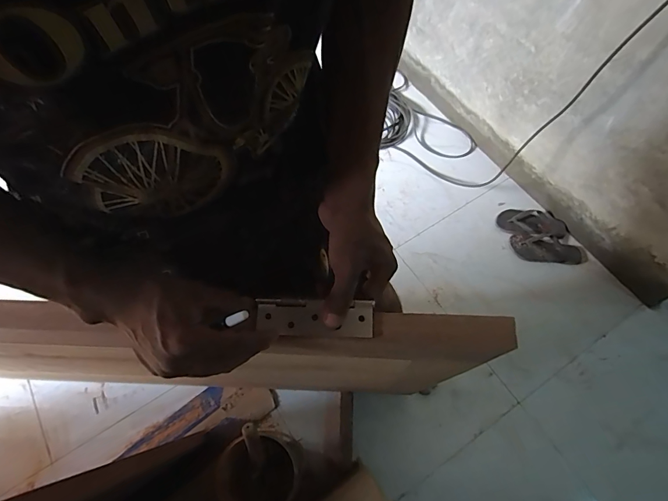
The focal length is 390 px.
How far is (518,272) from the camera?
126.8 cm

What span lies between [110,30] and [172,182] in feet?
0.387

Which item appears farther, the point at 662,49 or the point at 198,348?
the point at 662,49

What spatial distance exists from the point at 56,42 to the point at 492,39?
4.357 feet

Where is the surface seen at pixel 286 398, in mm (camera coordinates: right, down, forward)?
(-138, 427, 1124)

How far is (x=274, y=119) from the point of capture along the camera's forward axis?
0.306 meters

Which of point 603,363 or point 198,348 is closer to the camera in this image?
point 198,348

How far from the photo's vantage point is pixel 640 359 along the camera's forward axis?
115.5 centimetres

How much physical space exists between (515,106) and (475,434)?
3.308 feet

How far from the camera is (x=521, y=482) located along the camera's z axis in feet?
3.370

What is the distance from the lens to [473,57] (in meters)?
1.315

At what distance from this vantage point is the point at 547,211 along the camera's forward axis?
1.350 meters

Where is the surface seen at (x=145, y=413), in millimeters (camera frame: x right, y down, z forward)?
(-543, 470, 1124)

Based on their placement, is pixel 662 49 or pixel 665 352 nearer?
pixel 662 49

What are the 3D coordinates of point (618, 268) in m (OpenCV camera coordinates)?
(0.888, 0.055, 1.218)

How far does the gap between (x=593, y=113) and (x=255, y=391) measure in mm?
1202

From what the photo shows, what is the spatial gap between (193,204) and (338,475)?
0.913m

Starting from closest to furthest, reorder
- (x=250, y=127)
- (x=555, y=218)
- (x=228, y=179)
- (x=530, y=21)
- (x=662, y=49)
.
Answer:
1. (x=250, y=127)
2. (x=228, y=179)
3. (x=662, y=49)
4. (x=530, y=21)
5. (x=555, y=218)

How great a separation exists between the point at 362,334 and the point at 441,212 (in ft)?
3.474

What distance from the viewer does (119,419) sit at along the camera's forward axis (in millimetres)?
1121

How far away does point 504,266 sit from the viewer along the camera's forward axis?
1.285m

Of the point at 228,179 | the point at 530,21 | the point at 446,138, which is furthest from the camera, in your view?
the point at 446,138

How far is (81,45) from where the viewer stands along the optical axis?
18.6 cm
